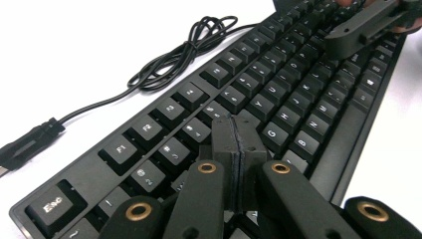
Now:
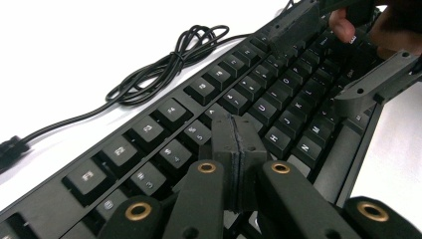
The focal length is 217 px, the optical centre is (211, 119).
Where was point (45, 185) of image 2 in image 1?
[84, 157]
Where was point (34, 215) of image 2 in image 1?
[78, 181]
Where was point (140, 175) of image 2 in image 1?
[167, 148]
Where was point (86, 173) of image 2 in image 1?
[119, 146]
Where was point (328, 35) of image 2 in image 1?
[333, 22]
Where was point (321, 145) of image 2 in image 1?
[329, 122]
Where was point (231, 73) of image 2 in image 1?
[242, 59]
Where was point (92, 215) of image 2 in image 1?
[126, 182]
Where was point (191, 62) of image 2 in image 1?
[204, 50]
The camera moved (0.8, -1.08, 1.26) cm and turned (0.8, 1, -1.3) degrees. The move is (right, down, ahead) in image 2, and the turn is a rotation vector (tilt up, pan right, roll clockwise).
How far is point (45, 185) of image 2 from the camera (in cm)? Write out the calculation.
Match in image 1: (84, 157)
Lens distortion: small
Corrected for the turn = (84, 157) rotated by (-0.8, -1, 1.3) degrees = (78, 158)
Parallax in x = 78 - 45 = 33 px
Pixels from centre = 78 - 211 = -133 px
Depth = (focal length * move right - pixels from centre * move ahead) / parallax = (217 * 0.8 - (-133) * 1.26) / 33 = (173.6 - (-167.58)) / 33 = 341.18 / 33 = 10.3 cm
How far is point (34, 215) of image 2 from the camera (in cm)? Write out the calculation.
Match in image 1: (78, 181)
Lens distortion: small
Corrected for the turn = (78, 181) rotated by (-0.8, -1, 1.3) degrees = (71, 182)
Parallax in x = 71 - 34 = 37 px
Pixels from centre = 71 - 211 = -140 px
Depth = (focal length * move right - pixels from centre * move ahead) / parallax = (217 * 0.8 - (-140) * 1.26) / 37 = (173.6 - (-176.4)) / 37 = 350 / 37 = 9.5 cm
